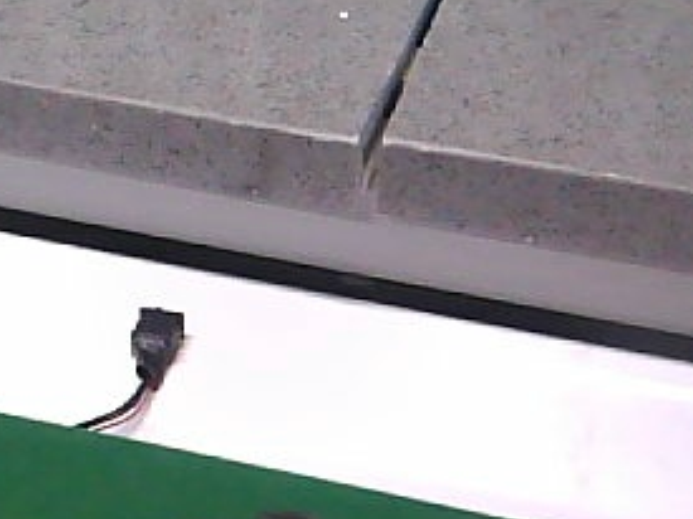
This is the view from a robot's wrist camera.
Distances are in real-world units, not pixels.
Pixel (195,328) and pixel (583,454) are eighteen centimetres apart.
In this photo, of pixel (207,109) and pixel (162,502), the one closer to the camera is pixel (162,502).
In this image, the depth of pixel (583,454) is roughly fifty-two centimetres.
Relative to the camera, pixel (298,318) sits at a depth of fifty-eight centimetres.
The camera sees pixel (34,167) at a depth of fifty-nine centimetres.
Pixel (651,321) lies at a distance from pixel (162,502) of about twenty-seven centimetres.
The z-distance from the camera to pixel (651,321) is fifty-seven centimetres.
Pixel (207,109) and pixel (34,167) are eleven centimetres apart.
